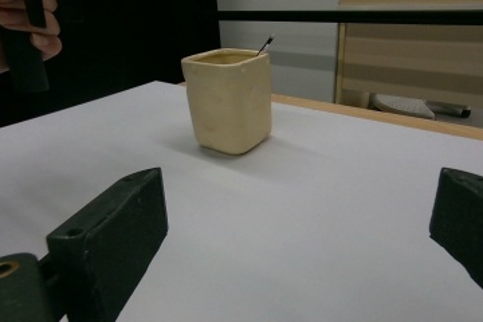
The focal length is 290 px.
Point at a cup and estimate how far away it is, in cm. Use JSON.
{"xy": [228, 101], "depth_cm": 31.2}
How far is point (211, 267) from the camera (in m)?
0.21
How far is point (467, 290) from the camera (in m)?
0.19
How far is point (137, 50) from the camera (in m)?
1.14
